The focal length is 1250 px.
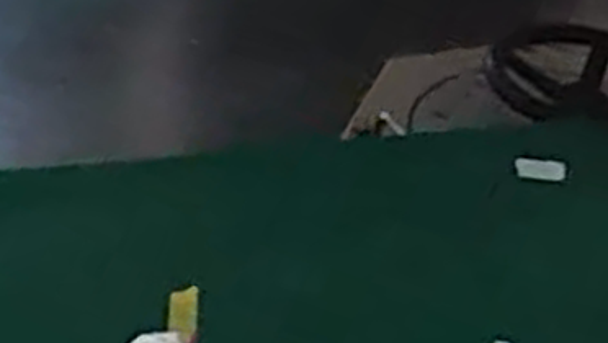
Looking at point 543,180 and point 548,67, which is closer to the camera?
point 543,180

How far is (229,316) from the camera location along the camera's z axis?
0.45m

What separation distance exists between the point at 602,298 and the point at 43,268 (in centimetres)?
21.3

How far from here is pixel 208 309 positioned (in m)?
0.45

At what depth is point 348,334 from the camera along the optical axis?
438mm

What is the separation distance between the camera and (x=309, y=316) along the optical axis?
1.448 ft

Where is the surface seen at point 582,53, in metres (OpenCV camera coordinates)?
(0.212, -0.090, 0.949)

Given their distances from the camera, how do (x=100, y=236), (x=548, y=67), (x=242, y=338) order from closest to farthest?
(x=242, y=338)
(x=100, y=236)
(x=548, y=67)

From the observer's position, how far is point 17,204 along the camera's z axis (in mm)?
493

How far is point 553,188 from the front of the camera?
0.56 meters

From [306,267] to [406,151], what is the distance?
115 mm

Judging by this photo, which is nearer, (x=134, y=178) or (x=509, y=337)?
(x=509, y=337)

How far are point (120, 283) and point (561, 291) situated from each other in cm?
16.8

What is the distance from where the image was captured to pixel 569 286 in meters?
0.48

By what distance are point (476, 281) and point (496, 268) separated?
0.01 meters

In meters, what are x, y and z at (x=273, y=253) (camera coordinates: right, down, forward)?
(-0.011, 0.031, 0.465)

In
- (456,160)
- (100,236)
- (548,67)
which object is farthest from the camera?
(548,67)

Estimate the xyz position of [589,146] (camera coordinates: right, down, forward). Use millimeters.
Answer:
(132, -12, 582)

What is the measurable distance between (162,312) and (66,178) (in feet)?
0.27

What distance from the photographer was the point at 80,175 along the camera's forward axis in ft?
1.66

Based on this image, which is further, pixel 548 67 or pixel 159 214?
pixel 548 67

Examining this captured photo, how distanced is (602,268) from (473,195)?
62 mm

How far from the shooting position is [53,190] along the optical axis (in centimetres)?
49.8
